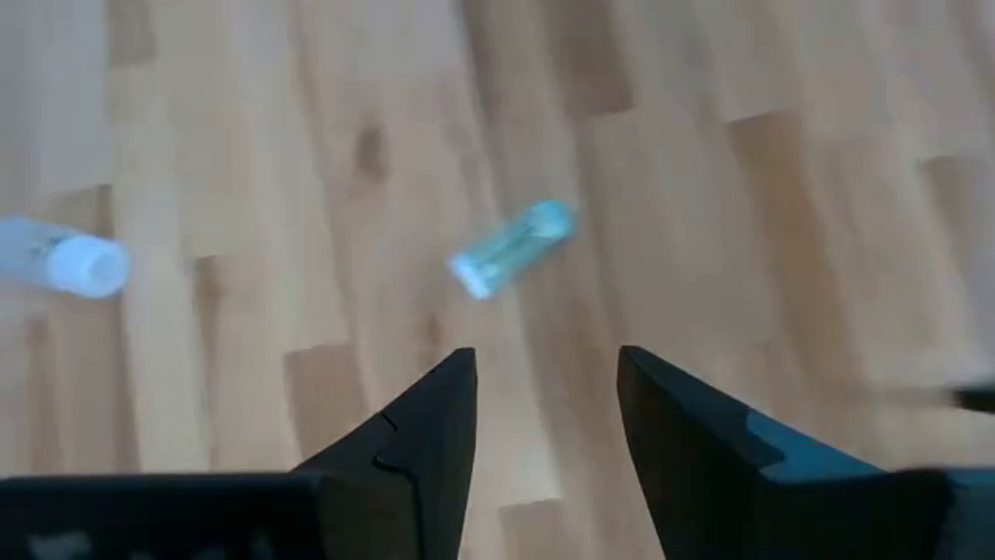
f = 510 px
> To increase the gap between the pale bluish translucent medicine bottle at (485, 265) and the white cap at (87, 265) by moving only the pale bluish translucent medicine bottle at (485, 265), do I sweep it right or left in the image?
Right.
> With the gripper at the image centre, which of its sides is more likely to bump the white cap at (87, 265), right or left?
Left.
